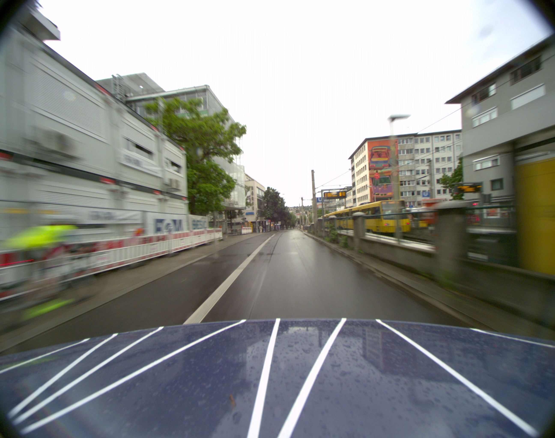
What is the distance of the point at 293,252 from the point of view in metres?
10.2

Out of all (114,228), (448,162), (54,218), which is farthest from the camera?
(448,162)

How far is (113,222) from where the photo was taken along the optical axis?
20.1 ft

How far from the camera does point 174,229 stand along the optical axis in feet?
31.6

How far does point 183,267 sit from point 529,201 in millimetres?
8742

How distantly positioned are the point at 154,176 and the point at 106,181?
2437 mm

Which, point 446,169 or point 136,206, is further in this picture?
point 446,169

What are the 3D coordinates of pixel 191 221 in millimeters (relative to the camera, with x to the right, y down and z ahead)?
(-5092, 7, 11436)

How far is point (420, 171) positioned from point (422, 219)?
59540 mm

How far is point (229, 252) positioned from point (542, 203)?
10.6 meters

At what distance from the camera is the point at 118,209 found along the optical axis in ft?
21.1

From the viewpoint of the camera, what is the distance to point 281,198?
6278 cm

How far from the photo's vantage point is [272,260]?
8.12m

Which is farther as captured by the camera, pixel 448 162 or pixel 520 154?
pixel 448 162

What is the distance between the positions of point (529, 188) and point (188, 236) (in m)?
11.8

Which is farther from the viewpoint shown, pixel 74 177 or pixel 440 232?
pixel 74 177

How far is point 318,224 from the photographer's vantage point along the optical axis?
1696 cm

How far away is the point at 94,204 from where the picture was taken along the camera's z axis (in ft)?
18.6

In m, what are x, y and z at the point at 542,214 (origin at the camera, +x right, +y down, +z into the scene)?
(3.56, -0.10, 2.63)

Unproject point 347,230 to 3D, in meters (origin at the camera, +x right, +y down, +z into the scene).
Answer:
(3.41, 0.48, 9.70)

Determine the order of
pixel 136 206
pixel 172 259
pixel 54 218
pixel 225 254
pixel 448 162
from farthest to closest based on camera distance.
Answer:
pixel 448 162
pixel 225 254
pixel 172 259
pixel 136 206
pixel 54 218

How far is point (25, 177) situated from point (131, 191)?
3009mm

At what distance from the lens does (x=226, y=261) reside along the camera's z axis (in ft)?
27.5
